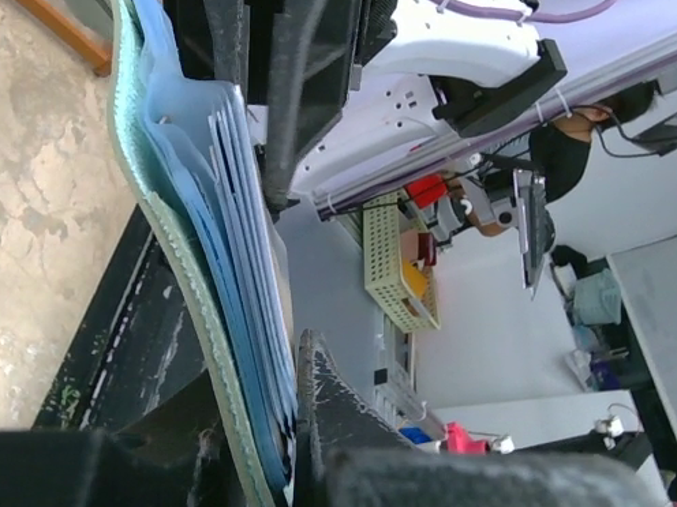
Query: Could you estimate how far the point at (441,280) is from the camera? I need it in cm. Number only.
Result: 365.3
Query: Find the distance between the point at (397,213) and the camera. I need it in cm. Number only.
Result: 113.8
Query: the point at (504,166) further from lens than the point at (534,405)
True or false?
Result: false
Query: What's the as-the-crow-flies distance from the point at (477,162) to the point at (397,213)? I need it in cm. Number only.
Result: 24.0
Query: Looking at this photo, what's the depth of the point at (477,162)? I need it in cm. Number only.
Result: 94.1
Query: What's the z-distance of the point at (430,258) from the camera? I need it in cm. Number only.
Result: 122.3
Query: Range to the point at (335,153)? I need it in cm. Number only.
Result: 56.7
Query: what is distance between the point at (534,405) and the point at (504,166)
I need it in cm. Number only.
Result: 214.1
